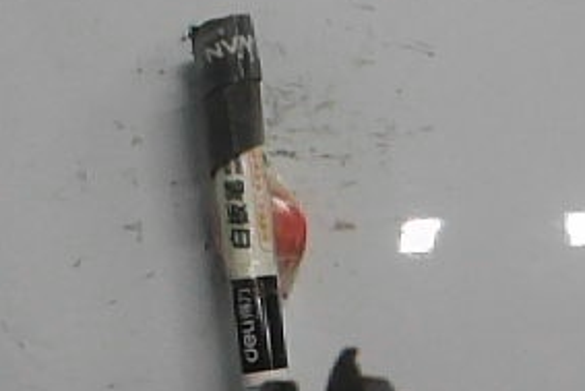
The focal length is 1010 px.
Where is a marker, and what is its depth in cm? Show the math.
Location: (226, 54)
Edges: (216, 204), (271, 197)
Size in the image = √((271 - 216)² + (204 - 197)²) = 55 px
Actual size ≈ 1.7 cm
Distance = focal length · actual size / size in the image = 1010 · 1.7 / 55 = 31.2 cm
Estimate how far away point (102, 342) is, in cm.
32.8
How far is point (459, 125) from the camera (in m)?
0.34
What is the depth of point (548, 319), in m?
0.33
